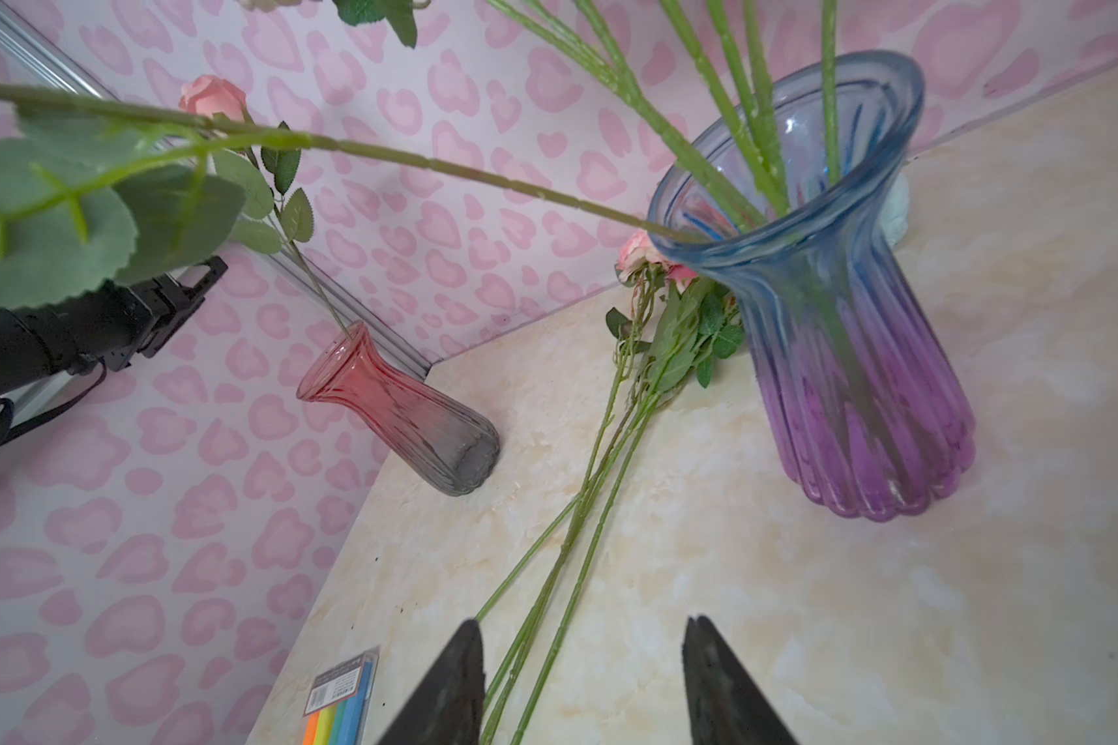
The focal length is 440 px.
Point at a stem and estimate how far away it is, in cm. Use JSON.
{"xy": [826, 58], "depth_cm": 16.9}
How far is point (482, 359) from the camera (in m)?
0.755
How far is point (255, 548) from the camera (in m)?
0.670
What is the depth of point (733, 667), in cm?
7.7
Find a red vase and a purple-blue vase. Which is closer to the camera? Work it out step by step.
Red vase: at (443, 438), depth ≈ 51.0 cm
Purple-blue vase: at (869, 414), depth ≈ 21.7 cm
Comparison: 21.7 < 51.0
Closer to the camera: purple-blue vase
